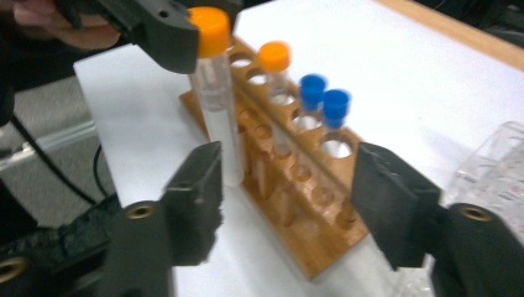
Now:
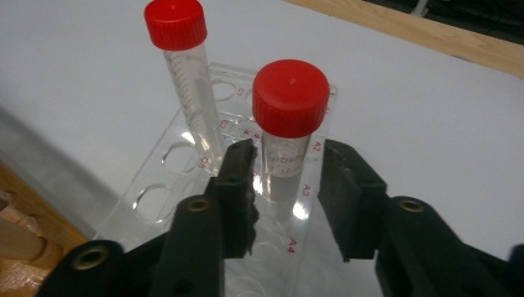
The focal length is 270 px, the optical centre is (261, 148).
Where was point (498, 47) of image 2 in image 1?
out of view
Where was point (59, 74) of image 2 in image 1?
hidden
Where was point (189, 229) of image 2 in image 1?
on the gripper
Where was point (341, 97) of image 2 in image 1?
out of view
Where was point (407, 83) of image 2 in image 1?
out of view
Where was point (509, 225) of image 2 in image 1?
out of view
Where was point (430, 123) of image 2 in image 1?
out of view
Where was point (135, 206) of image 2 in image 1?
hidden
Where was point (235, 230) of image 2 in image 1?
on the gripper
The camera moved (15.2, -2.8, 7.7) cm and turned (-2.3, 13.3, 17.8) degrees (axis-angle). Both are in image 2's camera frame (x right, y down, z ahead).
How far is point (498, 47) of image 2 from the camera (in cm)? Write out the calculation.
Same point in image 1: out of view, so can't triangulate
Depth by eye ≈ 31.1 cm
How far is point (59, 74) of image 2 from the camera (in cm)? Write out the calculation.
Same point in image 1: hidden, so can't triangulate
Depth by eye ≈ 27.2 cm
